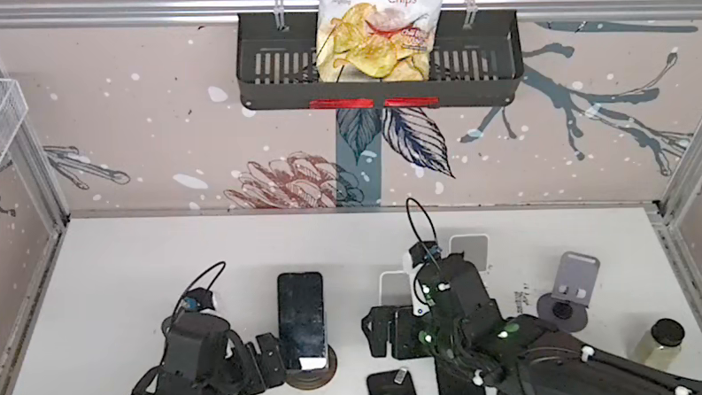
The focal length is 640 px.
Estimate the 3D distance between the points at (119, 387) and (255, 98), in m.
0.490
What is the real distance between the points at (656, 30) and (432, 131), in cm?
38.3
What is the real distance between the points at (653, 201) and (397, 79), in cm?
68.0
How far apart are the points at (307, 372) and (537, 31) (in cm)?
64.0
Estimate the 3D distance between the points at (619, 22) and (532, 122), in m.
0.211
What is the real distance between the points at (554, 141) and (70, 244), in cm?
92.7
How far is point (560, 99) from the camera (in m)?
1.108
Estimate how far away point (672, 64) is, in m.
1.049
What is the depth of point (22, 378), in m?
1.027
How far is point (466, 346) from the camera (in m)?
0.697
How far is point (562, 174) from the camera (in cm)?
122.8
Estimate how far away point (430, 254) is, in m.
0.804
